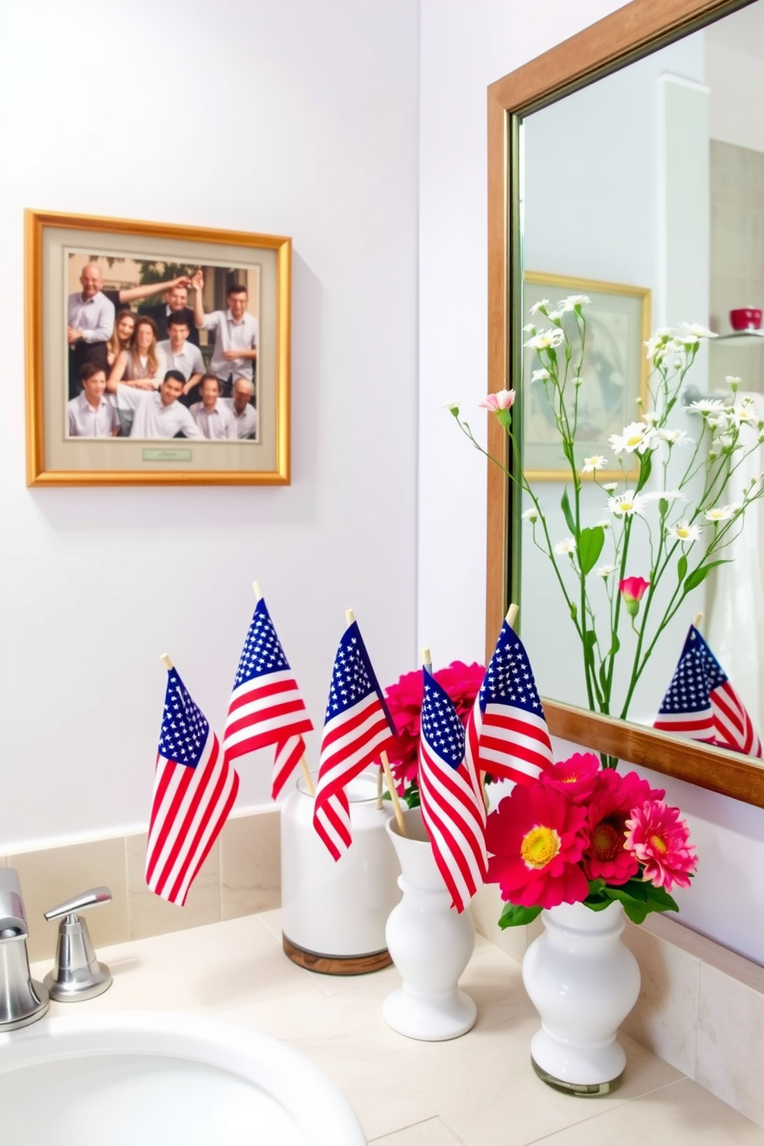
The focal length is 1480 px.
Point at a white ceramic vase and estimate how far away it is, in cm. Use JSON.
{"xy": [427, 943], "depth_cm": 148.3}
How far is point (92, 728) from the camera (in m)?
1.681
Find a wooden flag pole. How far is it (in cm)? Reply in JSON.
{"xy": [511, 622], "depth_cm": 142.7}
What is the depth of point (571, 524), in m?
1.555
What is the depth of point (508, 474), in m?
1.644
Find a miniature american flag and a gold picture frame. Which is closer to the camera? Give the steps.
Miniature american flag: pixel (449, 796), depth ≈ 141.3 cm
Gold picture frame: pixel (120, 265), depth ≈ 165.4 cm
Comparison: 141.3 < 165.4
Closer to the camera: miniature american flag
